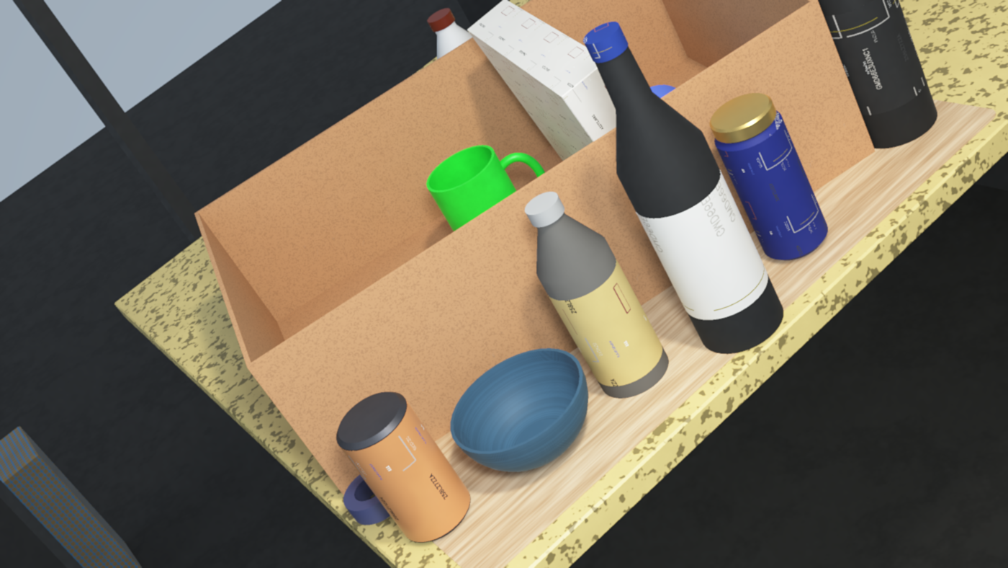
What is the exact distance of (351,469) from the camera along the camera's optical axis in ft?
3.92

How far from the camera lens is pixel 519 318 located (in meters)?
1.19

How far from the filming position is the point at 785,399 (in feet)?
7.30

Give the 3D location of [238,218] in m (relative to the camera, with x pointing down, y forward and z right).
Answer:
(-0.074, 1.483, -0.302)

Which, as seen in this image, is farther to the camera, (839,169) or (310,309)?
(310,309)

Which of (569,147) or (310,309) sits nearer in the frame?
(569,147)

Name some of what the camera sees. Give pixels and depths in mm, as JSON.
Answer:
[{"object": "bottle", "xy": [685, 207], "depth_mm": 1028}, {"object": "jar", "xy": [768, 176], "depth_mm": 1118}]

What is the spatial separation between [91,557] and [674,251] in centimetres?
194.2

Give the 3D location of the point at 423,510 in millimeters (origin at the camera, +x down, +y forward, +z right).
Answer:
(187, 1076, -66)

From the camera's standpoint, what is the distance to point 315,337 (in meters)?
1.13

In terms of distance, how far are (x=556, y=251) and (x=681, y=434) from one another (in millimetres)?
182

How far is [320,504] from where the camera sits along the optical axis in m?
2.62

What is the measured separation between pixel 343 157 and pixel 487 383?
17.36 inches

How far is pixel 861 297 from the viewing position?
2.34 meters

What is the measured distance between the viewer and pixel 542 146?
1.57 metres

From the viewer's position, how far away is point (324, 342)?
1136 mm

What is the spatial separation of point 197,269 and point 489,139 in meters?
0.50

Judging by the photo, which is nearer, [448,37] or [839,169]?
[839,169]
